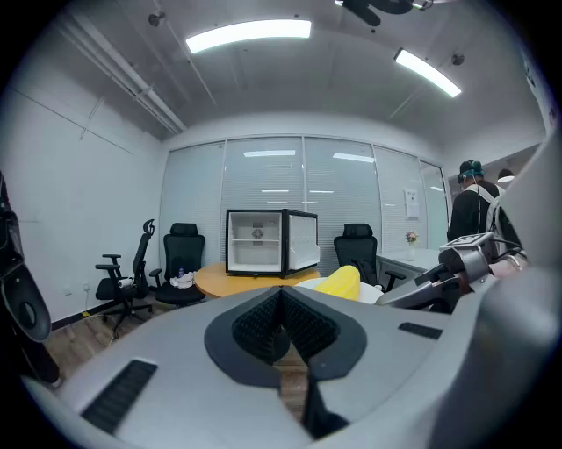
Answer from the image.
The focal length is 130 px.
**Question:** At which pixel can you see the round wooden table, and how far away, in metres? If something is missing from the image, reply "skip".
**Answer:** <236, 279>, 0.79 m

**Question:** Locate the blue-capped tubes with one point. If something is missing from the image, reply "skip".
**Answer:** skip

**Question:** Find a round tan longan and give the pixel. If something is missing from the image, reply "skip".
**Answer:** skip

